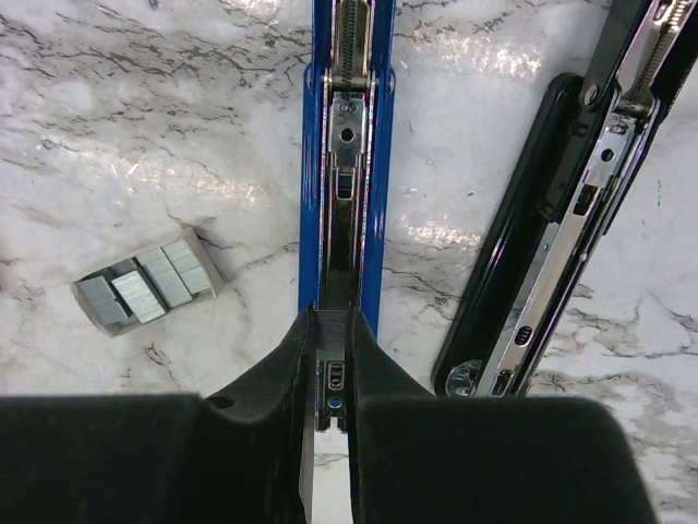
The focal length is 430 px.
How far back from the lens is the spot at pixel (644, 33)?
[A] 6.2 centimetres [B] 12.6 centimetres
B

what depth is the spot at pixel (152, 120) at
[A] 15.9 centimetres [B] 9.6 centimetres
A

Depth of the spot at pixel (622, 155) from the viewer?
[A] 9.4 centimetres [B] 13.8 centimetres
B

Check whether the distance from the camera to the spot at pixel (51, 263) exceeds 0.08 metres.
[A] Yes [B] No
A

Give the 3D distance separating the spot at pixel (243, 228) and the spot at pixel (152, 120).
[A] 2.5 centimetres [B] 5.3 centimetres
B

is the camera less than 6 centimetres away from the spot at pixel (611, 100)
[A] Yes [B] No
B

